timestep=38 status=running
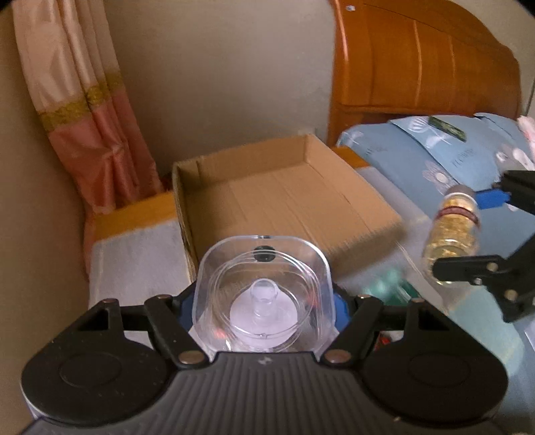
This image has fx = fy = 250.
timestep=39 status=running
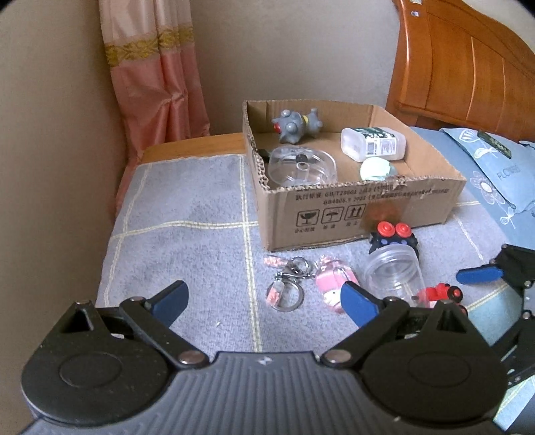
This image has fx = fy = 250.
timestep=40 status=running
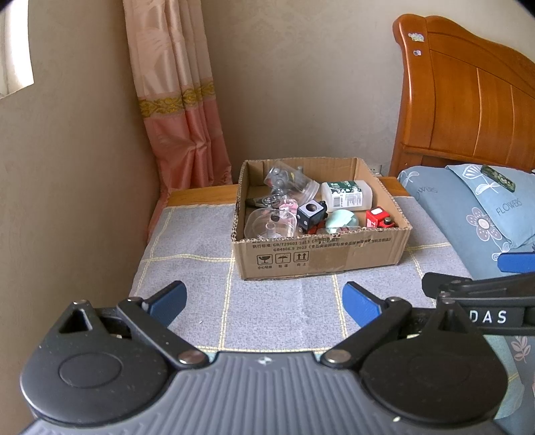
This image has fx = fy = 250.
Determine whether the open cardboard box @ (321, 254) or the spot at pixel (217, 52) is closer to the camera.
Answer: The open cardboard box @ (321, 254)
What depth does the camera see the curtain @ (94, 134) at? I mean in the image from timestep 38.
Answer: 45.7 centimeters
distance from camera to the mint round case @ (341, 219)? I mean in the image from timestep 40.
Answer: 38.7 centimeters
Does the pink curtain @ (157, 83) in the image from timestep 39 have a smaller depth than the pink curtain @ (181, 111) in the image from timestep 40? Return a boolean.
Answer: True
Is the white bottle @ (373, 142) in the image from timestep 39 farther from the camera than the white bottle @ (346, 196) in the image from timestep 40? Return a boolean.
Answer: False
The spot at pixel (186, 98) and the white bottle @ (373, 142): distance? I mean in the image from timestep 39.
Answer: 50.5 centimeters
